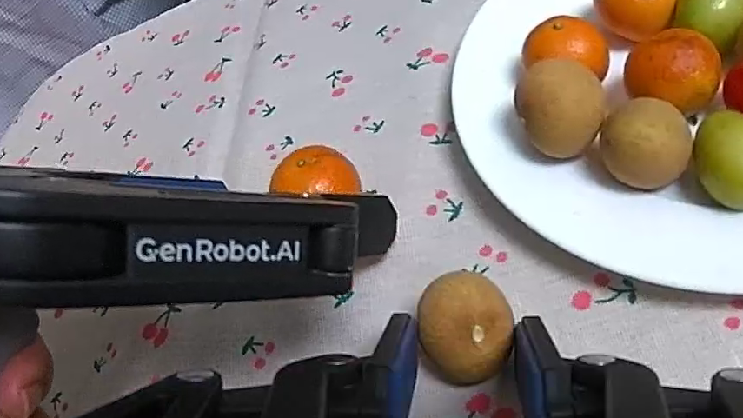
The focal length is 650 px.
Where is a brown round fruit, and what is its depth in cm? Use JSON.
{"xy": [465, 327], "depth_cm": 14.2}
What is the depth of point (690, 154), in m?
0.174
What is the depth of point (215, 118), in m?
0.295
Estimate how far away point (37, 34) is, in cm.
54.4
